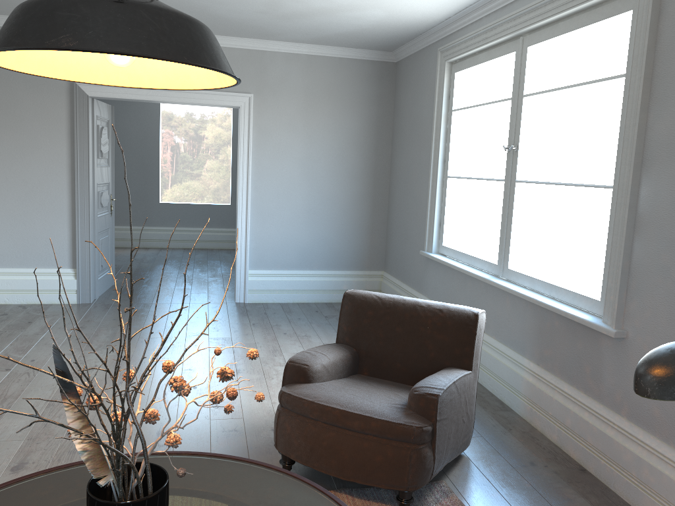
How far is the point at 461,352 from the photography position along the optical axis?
9.78 ft

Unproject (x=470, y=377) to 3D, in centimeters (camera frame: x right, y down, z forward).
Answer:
(67, 65, 295)

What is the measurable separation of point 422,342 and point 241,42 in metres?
4.10

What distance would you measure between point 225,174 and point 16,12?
37.6 feet

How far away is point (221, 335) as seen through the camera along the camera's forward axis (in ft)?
16.7

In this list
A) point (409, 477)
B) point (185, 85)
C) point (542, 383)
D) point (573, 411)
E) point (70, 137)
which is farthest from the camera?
point (70, 137)

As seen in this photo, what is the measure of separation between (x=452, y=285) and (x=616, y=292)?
79.5 inches

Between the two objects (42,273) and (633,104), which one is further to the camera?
(42,273)

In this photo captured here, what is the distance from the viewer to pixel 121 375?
13.2 ft

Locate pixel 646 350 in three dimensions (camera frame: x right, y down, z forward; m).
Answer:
(1.43, 0.47, 2.69)

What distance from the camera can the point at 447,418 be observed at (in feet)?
8.65

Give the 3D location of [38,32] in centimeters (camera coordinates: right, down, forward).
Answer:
(-51, -37, 100)

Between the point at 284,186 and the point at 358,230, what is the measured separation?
961 mm

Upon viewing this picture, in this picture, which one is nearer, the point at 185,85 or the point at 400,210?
the point at 185,85

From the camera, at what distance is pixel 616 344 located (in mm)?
2897

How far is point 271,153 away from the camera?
618 cm

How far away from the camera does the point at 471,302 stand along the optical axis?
4.46 meters

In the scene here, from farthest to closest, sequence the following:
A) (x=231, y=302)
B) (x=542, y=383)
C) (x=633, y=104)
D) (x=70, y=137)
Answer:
(x=231, y=302) > (x=70, y=137) > (x=542, y=383) > (x=633, y=104)

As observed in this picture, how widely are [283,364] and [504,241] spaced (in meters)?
1.86

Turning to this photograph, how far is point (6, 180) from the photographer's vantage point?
5.66 metres

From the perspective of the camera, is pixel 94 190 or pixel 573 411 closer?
pixel 573 411

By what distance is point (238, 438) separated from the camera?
3.20 metres

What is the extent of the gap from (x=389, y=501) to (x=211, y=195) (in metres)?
10.4
